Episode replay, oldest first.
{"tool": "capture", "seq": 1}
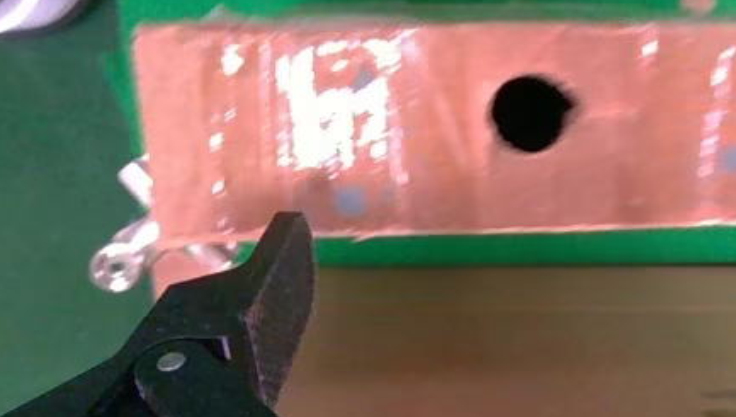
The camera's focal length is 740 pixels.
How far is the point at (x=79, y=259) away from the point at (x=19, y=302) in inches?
~1.7 in
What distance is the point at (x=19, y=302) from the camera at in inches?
That's 17.5 in.
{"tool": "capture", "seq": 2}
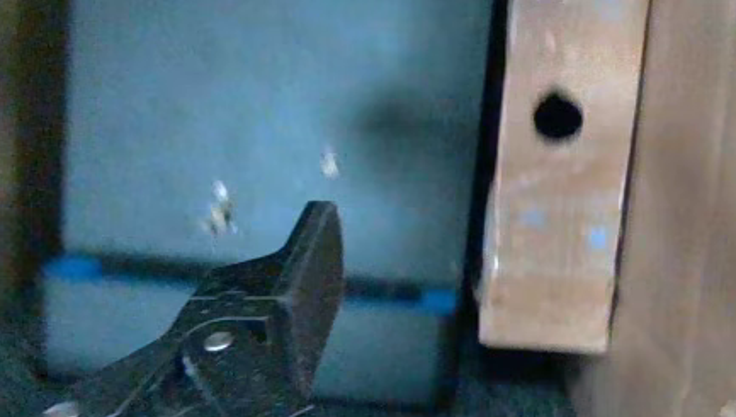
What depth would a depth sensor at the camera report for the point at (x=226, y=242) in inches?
I'd estimate 12.2 in.
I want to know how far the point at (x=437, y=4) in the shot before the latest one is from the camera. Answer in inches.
That's 14.4 in.
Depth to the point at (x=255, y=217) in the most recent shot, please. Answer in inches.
Estimated at 12.1 in.
